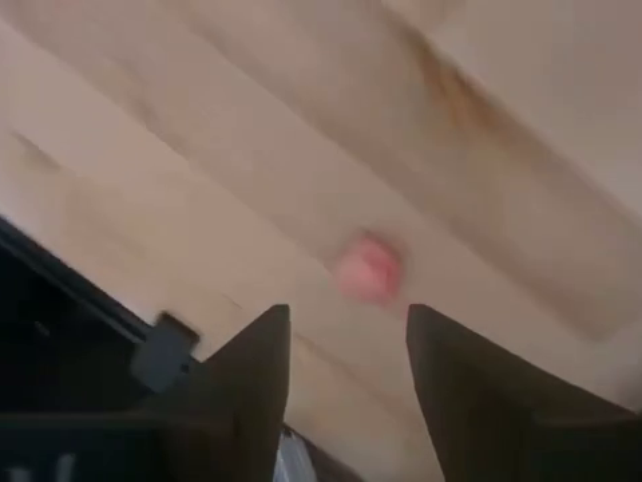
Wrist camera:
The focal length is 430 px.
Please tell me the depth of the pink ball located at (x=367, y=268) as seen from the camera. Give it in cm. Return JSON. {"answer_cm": 19.5}
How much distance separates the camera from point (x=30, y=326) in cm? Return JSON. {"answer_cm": 26.6}
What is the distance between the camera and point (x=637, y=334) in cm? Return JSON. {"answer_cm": 17.9}
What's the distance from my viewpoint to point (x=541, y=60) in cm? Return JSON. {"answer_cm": 14.3}
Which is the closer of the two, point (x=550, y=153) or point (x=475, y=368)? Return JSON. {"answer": "point (x=475, y=368)"}
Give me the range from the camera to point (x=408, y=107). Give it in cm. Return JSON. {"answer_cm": 16.1}
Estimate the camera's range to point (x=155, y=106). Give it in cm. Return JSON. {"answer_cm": 18.5}
